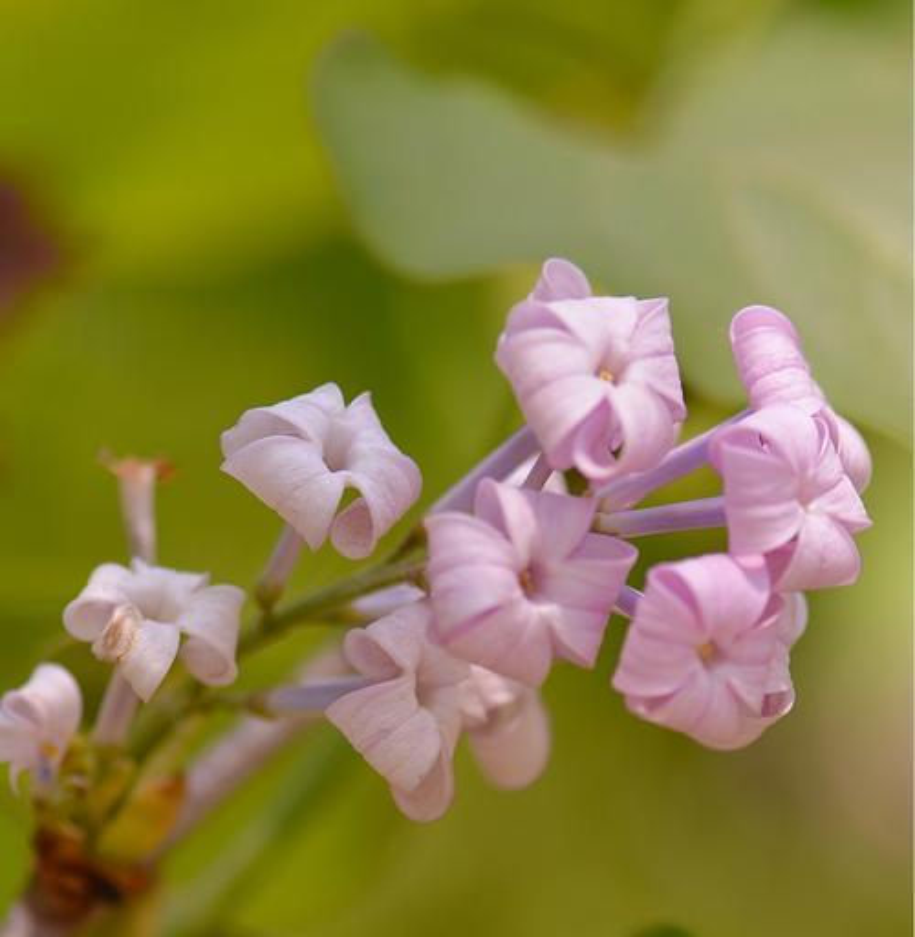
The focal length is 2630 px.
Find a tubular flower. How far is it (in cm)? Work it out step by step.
Position in the image: (593, 376)
Edges: (540, 279), (645, 467)
Apparent size = sqrt((645 - 540)^2 + (467 - 279)^2) = 215 px
Real size: about 1.2 cm
Depth = focal length * real size / apparent size = 2630 * 1.2 / 215 = 14.7 cm
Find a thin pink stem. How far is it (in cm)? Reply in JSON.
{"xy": [489, 469], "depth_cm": 15.1}
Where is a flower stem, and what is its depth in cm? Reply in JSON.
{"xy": [661, 471], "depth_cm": 15.0}
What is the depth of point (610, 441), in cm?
14.2
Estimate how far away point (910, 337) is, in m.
0.189
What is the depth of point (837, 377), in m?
0.186
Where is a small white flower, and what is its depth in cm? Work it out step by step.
Position in the image: (324, 467)
Edges: (236, 423), (407, 509)
Apparent size = sqrt((407 - 236)^2 + (509 - 423)^2) = 191 px
Real size: about 1.1 cm
Depth = focal length * real size / apparent size = 2630 * 1.1 / 191 = 15.1 cm
